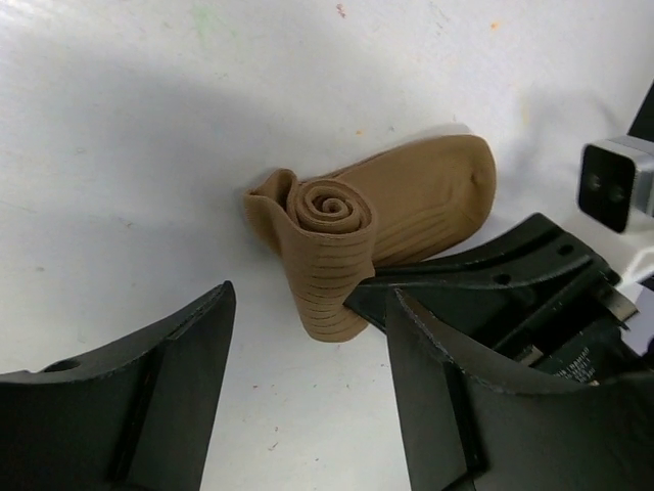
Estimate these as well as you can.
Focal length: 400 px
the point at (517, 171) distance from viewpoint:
294 millimetres
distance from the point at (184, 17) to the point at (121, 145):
53 millimetres
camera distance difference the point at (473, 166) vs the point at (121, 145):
92 millimetres
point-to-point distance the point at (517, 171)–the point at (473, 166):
72 millimetres
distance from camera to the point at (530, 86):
267 millimetres
